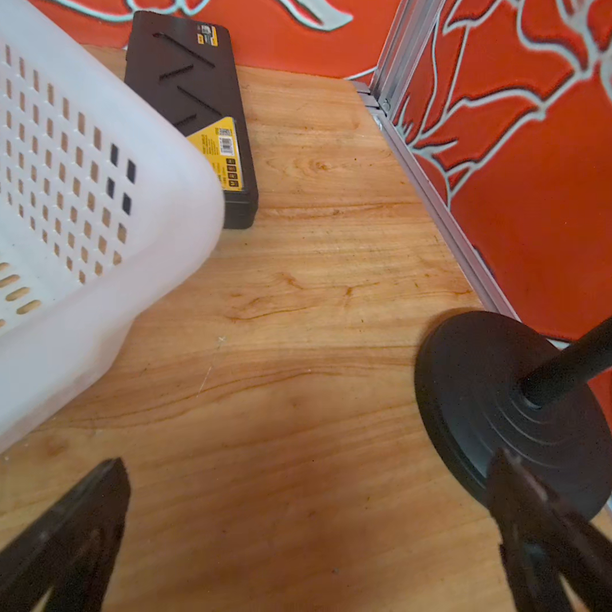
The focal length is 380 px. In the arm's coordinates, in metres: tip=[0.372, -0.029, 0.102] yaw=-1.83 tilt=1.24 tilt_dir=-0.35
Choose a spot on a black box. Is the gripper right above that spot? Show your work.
Black box: pixel (189, 97)
Where the gripper would land: (257, 548)
Gap right in the picture ≈ -0.087 m
Gap up in the picture ≈ 0.262 m
Picture right, in the arm's axes = (cos(yaw), sin(yaw)) = (cos(-1.83), sin(-1.83)) = (-0.256, -0.967)
Picture up, in the arm's axes = (-sin(yaw), cos(yaw)) = (0.967, -0.256)
Move = gap right × picture right + gap up × picture up = -0.087 × (-0.256, -0.967) + 0.262 × (0.967, -0.256) = (0.276, 0.017) m
New position = tip + move = (0.372, -0.029) + (0.276, 0.017) = (0.648, -0.012) m
Length of the move = √(0.276² + 0.017²) = 0.277 m
Lined up (within 0.02 m)? 0.277 ≥ 0.02, so no
